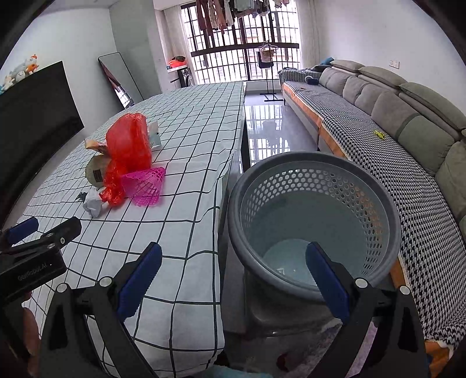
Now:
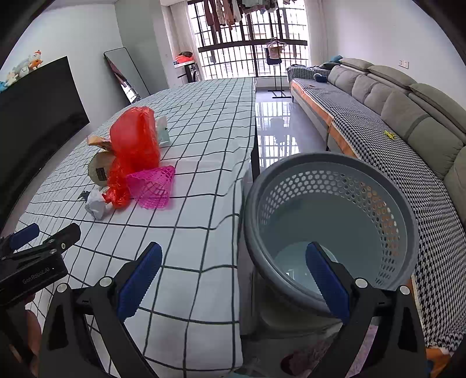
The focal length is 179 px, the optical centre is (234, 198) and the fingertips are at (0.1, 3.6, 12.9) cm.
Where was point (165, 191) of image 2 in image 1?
[156, 190]
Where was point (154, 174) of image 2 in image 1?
[146, 174]
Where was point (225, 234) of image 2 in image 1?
[207, 224]
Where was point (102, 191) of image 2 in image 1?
[99, 191]
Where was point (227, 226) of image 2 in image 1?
[209, 217]
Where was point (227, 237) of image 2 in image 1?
[209, 227]
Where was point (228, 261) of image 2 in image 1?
[209, 247]
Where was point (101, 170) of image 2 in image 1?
[98, 172]
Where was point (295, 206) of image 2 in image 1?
[281, 203]
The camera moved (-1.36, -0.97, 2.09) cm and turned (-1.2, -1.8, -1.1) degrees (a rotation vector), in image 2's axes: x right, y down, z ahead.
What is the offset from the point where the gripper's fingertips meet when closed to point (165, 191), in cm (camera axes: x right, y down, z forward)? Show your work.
In image 1: (156, 190)
Lens distortion: small
Corrected for the turn = (156, 190) rotated by (1.2, 1.8, 1.1) degrees = (163, 185)
Disparity in y = 185 - 191 = -6 px, too small to triangulate
Depth ≈ 21.3 cm
Right of the camera ≈ -8.7 cm
Down from the camera ≈ -0.9 cm
Offset = (right, down, depth) - fingertips = (-8.7, -0.9, 21.3) - (0.1, 3.6, 12.9) = (-8.8, -4.5, 8.4) cm
Between the fingers? no
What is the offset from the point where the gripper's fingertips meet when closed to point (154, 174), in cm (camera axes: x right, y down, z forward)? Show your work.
In image 1: (146, 174)
Lens distortion: small
Corrected for the turn = (146, 174) rotated by (1.2, 1.8, 1.1) degrees = (153, 169)
Disparity in y = 169 - 174 = -5 px, too small to triangulate
Depth ≈ 20.8 cm
Right of the camera ≈ -10.0 cm
Down from the camera ≈ -3.0 cm
Offset = (right, down, depth) - fingertips = (-10.0, -3.0, 20.8) - (0.1, 3.6, 12.9) = (-10.1, -6.6, 7.9) cm
Between the fingers? no
